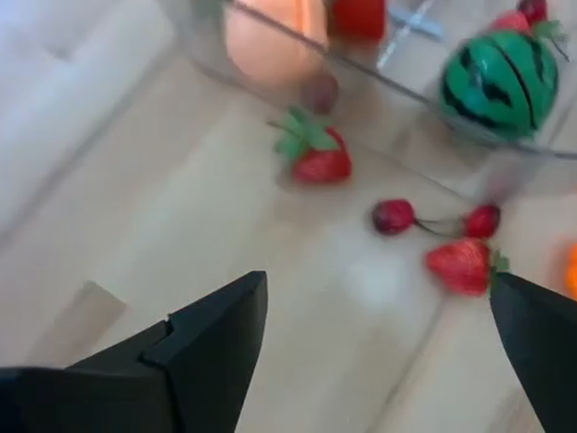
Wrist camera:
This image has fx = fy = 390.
Which direction, right or left, do you sweep the striped green melon to get it closer to the gripper, as the camera sees it?
[A] left
[B] right
[A]
Does moving the striped green melon to the image centre require increasing its x-coordinate?
[A] yes
[B] no
[B]
